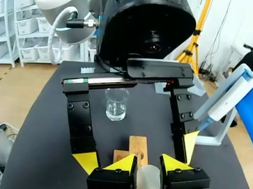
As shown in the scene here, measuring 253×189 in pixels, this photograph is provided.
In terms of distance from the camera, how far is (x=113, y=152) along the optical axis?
0.353m

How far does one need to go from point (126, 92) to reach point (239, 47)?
225.4cm

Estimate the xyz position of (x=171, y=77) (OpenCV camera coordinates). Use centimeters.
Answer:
(4.4, -1.7, 14.2)

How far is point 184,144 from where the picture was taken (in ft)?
0.438

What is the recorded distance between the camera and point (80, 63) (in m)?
0.680

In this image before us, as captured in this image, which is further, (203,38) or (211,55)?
(211,55)

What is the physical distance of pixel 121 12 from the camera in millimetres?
76

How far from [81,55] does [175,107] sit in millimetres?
1972

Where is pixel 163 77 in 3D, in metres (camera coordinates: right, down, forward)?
(0.035, -0.017, 0.138)

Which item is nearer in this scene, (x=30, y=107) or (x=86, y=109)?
(x=86, y=109)

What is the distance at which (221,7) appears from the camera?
167.9 cm

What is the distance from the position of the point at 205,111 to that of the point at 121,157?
0.759 feet

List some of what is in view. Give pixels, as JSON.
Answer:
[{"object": "stopper", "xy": [147, 182]}]

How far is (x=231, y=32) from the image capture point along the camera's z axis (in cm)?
194.0

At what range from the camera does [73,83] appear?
12.1cm

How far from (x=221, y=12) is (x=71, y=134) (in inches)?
103.53

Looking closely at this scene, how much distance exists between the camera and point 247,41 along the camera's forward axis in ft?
6.495
